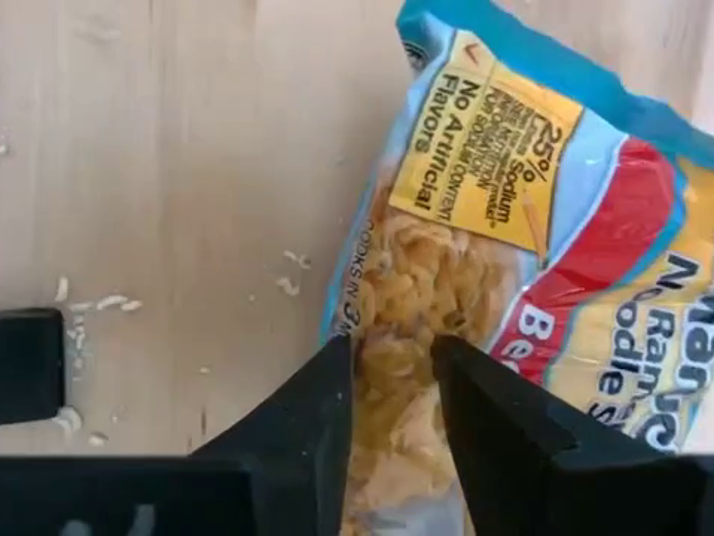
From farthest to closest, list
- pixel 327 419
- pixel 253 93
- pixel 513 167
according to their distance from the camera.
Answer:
pixel 253 93, pixel 513 167, pixel 327 419

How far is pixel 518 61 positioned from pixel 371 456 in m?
0.08

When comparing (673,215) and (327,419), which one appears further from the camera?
(673,215)

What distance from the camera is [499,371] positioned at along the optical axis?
85 millimetres

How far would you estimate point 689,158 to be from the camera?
0.11 metres

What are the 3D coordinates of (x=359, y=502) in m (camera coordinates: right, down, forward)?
(0.000, 0.047, 0.097)

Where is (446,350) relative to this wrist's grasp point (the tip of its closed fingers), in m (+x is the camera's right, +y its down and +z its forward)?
(0.008, -0.003, -0.013)

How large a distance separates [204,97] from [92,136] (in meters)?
0.03

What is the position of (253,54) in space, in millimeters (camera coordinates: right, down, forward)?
(-25, -51, 114)

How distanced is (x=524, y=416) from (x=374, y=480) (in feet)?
0.13

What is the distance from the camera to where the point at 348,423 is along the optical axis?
0.08m

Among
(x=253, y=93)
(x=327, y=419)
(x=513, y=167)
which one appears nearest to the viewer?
(x=327, y=419)

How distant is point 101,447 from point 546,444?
10.6 cm

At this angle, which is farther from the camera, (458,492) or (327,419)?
(458,492)

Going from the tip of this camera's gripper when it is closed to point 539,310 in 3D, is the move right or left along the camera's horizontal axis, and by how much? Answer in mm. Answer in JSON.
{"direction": "right", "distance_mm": 28}

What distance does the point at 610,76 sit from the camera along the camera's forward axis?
0.11 metres

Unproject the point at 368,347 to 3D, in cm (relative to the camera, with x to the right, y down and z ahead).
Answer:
(0.2, 1.6, 9.5)

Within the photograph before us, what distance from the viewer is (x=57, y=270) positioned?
10.9 centimetres

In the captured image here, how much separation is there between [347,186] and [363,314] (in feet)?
0.14

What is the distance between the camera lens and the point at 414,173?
0.09 meters

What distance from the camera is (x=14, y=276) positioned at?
10.7 cm

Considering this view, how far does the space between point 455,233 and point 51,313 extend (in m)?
0.09

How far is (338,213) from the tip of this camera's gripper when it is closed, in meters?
0.04

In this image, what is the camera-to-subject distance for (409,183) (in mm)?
92

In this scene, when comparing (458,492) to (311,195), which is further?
(311,195)

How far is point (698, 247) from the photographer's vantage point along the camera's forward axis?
0.341 feet

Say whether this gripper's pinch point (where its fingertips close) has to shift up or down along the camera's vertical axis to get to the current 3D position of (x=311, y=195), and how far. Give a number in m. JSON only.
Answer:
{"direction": "up", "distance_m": 0.037}
